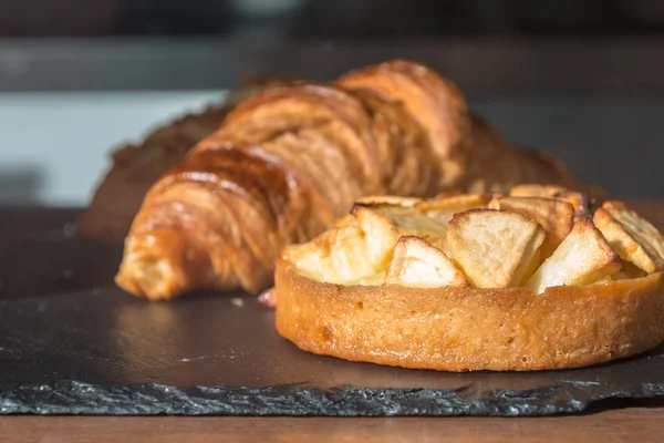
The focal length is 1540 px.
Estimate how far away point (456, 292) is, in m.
0.384
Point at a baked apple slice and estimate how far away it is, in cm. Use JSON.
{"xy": [577, 259], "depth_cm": 39.1}
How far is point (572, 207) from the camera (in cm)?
40.8
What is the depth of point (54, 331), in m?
0.438
